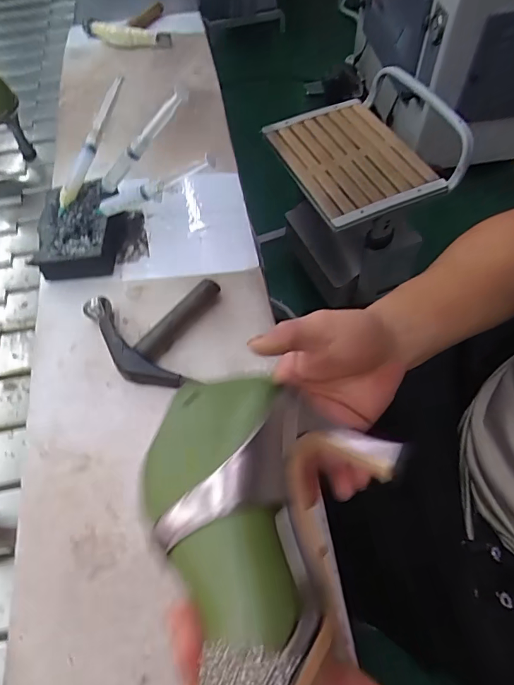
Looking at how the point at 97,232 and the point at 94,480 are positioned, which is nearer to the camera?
the point at 94,480

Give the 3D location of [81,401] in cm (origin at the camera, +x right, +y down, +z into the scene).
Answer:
(-16.8, 5.7, 42.4)

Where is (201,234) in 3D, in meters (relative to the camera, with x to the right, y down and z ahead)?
(-0.067, -0.129, 0.531)

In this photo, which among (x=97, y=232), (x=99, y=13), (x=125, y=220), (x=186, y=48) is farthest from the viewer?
(x=99, y=13)

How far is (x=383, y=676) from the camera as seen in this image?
42.7 cm

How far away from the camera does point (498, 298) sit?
1.351 feet

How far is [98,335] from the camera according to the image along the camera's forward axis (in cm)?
45.2

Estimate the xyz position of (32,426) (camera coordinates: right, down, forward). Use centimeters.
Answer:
(-21.0, 7.8, 41.4)

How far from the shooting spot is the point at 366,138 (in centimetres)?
106.0

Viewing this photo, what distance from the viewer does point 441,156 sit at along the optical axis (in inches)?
52.58

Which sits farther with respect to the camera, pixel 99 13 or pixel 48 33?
pixel 99 13

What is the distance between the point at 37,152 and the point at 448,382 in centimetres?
75.0

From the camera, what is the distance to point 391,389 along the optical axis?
1.208 ft

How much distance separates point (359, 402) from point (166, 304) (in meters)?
0.23

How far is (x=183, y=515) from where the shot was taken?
230 millimetres

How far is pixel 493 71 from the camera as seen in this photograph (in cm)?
127.8

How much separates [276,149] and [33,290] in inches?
29.08

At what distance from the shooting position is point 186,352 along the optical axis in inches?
17.23

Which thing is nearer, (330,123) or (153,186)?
(153,186)

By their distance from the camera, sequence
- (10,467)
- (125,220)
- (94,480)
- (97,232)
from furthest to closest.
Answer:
(125,220), (97,232), (10,467), (94,480)

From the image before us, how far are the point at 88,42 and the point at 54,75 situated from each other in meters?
0.12

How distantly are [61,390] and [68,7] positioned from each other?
102.1cm

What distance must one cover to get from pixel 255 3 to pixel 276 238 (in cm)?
147.6
